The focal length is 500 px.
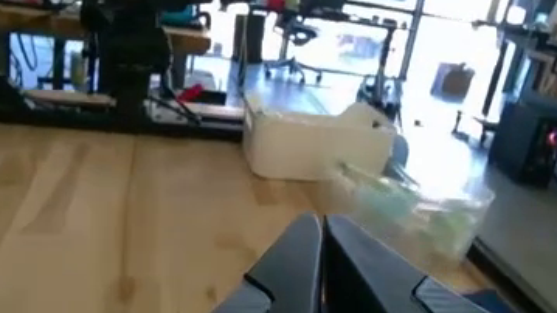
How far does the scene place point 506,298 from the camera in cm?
46.8

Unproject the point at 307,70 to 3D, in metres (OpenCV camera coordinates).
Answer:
(0.283, -0.828, 4.870)

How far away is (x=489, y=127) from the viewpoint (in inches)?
159.74

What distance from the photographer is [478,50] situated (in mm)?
4479

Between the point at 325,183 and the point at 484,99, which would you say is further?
the point at 484,99

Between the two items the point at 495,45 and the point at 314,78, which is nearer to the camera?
the point at 495,45

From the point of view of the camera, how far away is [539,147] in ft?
11.010

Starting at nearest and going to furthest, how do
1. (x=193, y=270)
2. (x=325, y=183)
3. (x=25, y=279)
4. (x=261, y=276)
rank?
(x=261, y=276), (x=25, y=279), (x=193, y=270), (x=325, y=183)

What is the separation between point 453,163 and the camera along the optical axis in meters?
3.619

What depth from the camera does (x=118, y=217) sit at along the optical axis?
1.630ft

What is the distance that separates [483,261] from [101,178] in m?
0.419

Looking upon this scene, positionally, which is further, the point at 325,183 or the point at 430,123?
the point at 430,123

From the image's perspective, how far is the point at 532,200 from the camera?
123.91 inches

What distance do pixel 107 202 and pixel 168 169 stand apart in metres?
0.118

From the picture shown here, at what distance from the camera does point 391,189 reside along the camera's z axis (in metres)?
0.543

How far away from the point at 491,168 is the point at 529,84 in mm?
765

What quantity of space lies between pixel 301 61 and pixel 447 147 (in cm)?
158.9

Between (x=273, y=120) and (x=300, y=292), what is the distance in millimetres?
546

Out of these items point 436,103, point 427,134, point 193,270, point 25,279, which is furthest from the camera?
point 436,103

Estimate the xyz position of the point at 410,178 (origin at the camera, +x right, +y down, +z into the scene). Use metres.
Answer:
(0.172, 0.029, 0.661)

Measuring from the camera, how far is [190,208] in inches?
21.21

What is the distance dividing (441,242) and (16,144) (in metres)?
0.505

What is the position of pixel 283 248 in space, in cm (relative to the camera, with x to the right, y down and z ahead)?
(0.1, 1.6, 8.7)
